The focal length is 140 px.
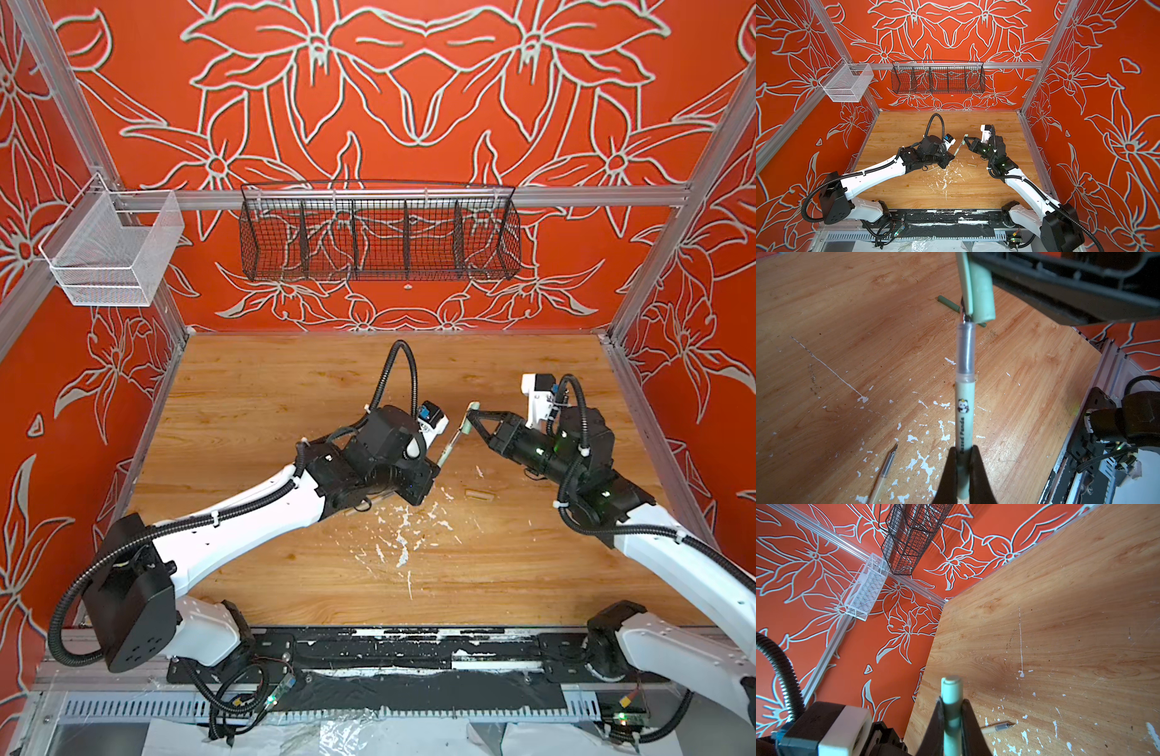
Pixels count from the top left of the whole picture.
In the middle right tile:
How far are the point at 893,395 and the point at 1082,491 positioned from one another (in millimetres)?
412

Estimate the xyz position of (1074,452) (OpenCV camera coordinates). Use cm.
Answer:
(24.3, 16.1, 30.4)

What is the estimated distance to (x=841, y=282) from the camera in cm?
32.0

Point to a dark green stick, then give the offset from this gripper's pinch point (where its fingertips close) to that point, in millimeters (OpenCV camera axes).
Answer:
(948, 303), offset (-32, -217, 265)

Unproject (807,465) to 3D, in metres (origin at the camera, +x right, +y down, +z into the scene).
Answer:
(-0.225, 0.127, 0.207)

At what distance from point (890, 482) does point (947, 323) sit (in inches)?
12.32

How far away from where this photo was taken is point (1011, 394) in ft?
1.055

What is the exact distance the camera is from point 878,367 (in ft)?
0.905

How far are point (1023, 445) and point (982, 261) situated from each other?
31.3 centimetres

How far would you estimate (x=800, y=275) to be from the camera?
0.994 feet

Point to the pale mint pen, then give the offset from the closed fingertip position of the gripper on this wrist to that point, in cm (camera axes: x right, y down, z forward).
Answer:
(964, 415), offset (0.3, -2.9, -1.6)

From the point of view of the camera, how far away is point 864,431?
0.236 m

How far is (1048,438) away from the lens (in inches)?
12.05

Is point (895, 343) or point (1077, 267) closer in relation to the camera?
point (1077, 267)

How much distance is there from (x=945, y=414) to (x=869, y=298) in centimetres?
29.8

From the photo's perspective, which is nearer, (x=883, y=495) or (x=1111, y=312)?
(x=1111, y=312)

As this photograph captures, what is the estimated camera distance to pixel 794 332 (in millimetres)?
263

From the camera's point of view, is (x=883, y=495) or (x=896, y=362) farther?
(x=896, y=362)

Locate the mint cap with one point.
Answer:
(982, 291)

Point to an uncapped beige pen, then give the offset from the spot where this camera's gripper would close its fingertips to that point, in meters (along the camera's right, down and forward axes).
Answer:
(887, 470), offset (-0.114, 0.090, 0.126)

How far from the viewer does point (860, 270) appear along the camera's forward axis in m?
0.343
